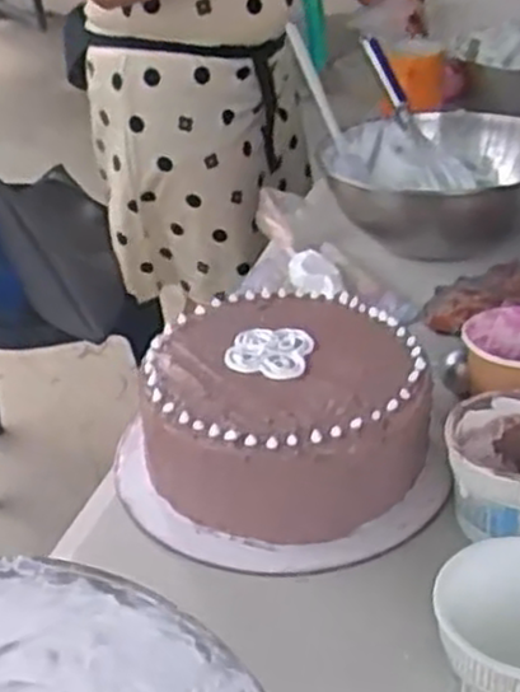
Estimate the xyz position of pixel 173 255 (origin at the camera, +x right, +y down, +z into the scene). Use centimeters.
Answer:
(-13.5, -14.1, 146.6)

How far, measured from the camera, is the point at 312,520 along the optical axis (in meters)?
0.593

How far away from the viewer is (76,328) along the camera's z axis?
4.983ft

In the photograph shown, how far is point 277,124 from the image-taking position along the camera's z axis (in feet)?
4.858

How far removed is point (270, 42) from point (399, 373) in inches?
33.02

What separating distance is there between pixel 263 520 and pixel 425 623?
0.116 meters

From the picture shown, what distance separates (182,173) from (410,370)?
81.3 cm

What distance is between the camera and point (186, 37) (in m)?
1.302

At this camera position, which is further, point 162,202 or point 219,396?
point 162,202

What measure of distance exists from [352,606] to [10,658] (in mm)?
226

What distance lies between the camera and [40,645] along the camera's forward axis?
432mm

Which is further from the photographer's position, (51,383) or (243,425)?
(51,383)

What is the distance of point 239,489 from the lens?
0.583 metres

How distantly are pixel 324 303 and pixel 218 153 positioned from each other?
0.705 metres

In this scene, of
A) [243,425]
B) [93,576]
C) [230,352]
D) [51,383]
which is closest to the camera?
[93,576]

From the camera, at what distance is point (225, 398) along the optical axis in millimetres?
612

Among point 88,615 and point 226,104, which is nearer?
point 88,615

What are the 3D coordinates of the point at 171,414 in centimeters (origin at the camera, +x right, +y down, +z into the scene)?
(-5.8, 4.4, 60.6)

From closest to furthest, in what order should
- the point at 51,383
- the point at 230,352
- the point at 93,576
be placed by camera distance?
the point at 93,576, the point at 230,352, the point at 51,383

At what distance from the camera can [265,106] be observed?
4.586ft

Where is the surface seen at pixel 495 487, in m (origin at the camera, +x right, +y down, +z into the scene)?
(0.137, 0.083, 0.549)

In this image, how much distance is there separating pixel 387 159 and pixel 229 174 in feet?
1.373

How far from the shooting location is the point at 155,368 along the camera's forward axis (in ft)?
2.123
